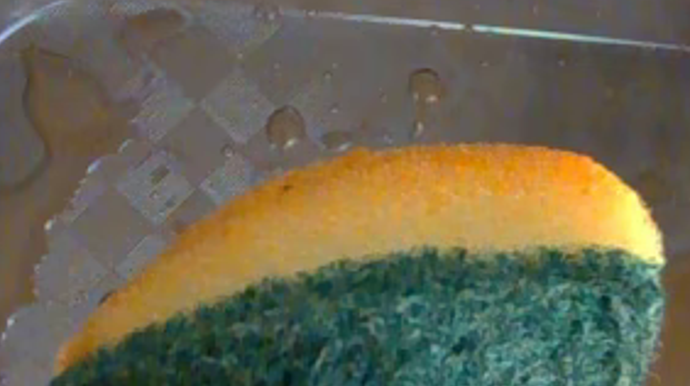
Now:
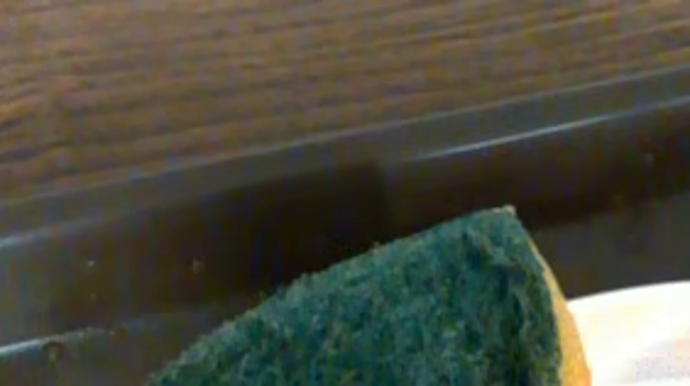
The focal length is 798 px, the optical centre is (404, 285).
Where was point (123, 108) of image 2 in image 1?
out of view
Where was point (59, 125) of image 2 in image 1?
out of view
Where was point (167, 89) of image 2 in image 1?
out of view
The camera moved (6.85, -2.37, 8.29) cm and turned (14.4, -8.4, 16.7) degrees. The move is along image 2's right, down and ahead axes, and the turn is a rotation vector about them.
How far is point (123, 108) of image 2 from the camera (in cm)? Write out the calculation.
In image 1: out of view, so can't triangulate
Estimated depth ≈ 11.2 cm
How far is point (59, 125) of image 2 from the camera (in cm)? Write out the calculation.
In image 1: out of view, so can't triangulate
Estimated depth ≈ 11.0 cm
